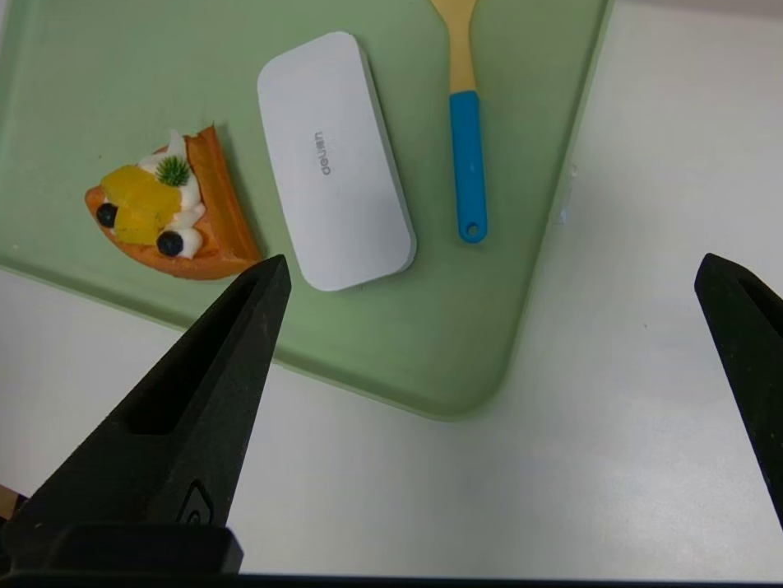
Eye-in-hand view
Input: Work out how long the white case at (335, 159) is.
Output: approx. 0.130 meters
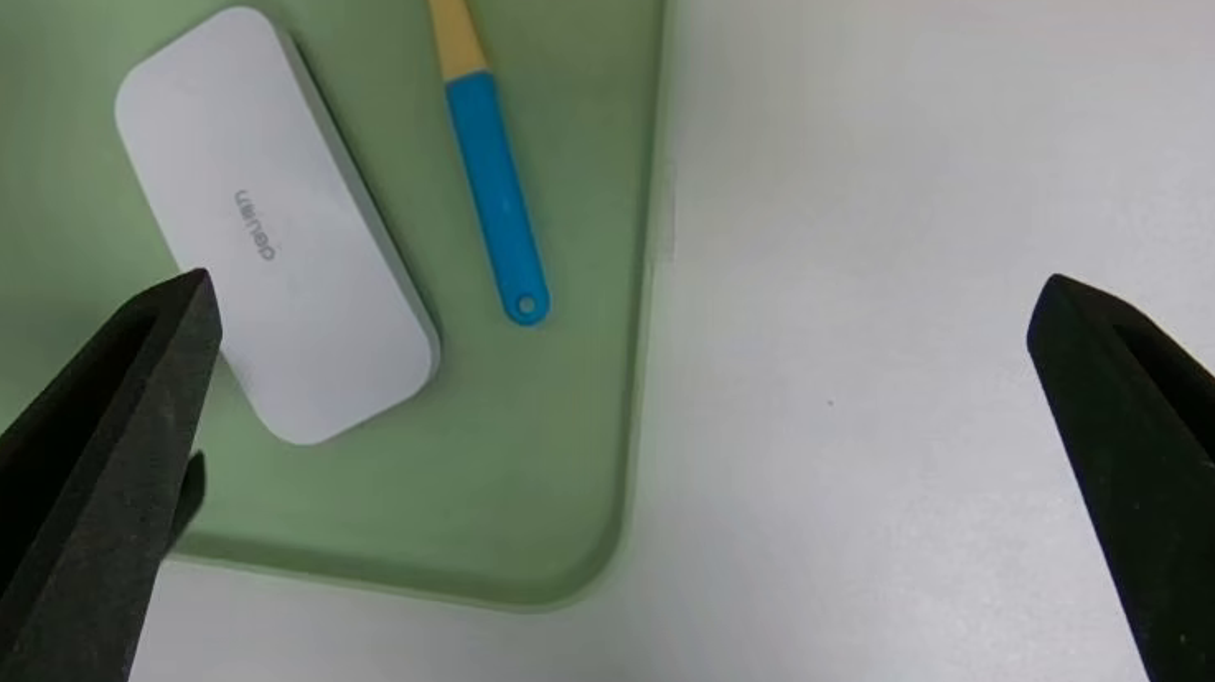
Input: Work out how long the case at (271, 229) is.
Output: approx. 0.131 meters
